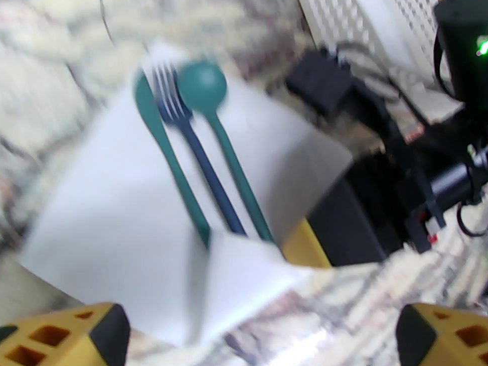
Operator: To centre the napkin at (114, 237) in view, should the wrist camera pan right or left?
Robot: left
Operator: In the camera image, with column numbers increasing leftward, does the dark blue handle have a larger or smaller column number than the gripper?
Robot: larger
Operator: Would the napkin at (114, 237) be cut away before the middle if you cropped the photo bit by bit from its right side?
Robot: no
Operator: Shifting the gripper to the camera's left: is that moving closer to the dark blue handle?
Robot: yes
